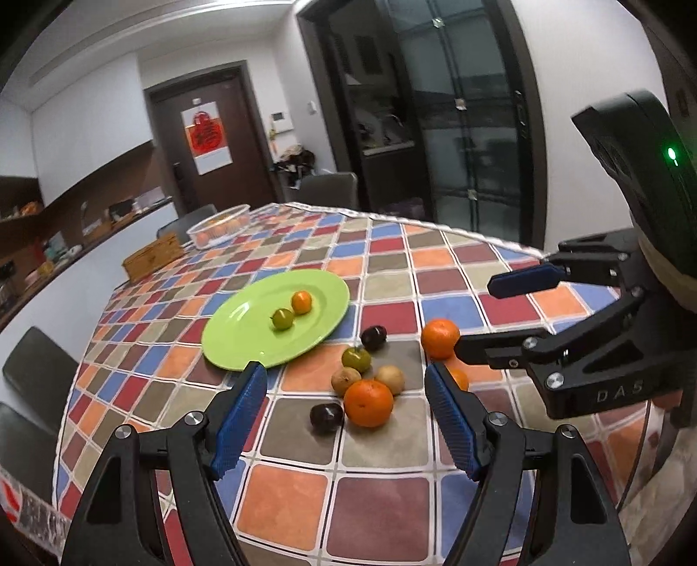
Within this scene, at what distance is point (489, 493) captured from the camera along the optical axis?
1.79 inches

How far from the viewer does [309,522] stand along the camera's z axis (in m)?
0.141

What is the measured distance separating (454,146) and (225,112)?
80.11 inches

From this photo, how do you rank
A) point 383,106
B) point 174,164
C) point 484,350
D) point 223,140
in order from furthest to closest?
point 383,106, point 223,140, point 174,164, point 484,350

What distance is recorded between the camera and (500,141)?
3.138 feet

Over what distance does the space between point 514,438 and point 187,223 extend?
1.458 meters

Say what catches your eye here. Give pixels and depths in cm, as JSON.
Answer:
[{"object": "dimpled round orange", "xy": [368, 403], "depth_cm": 19.2}]

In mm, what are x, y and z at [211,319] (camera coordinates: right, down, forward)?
(-204, 37, 374)

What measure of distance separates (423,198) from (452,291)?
54.91 inches

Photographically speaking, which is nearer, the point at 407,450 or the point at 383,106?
the point at 407,450

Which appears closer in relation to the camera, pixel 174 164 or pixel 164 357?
pixel 164 357

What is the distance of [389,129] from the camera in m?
2.624

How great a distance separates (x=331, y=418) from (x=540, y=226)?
1.211m

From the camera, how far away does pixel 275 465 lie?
0.617 feet

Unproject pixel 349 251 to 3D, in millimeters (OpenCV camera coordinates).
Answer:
(7, -85, 513)

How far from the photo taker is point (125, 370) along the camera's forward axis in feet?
1.123

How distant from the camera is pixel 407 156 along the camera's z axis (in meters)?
2.283

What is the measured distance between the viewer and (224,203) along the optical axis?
2216 millimetres
